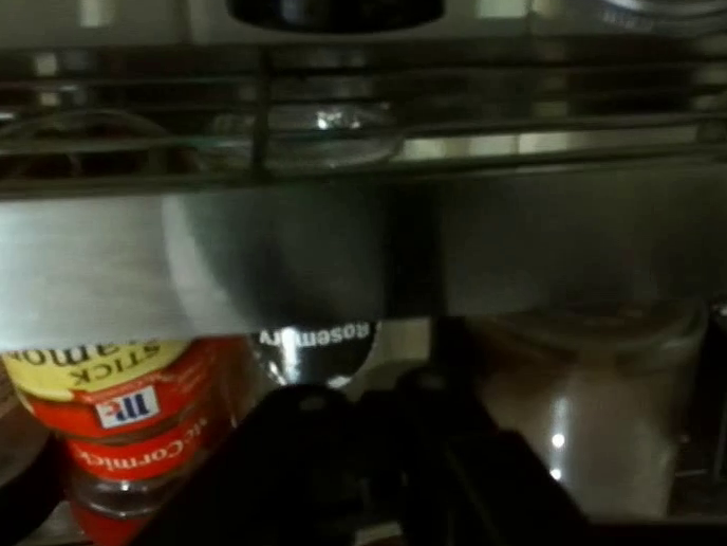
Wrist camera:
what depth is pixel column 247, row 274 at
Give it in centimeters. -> 11.8
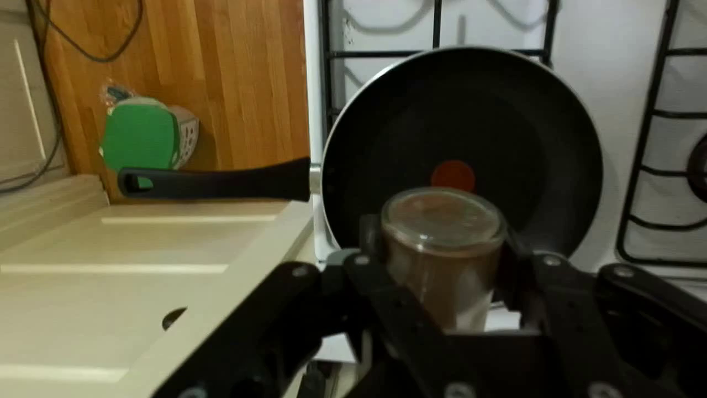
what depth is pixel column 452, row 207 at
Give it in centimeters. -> 16.0
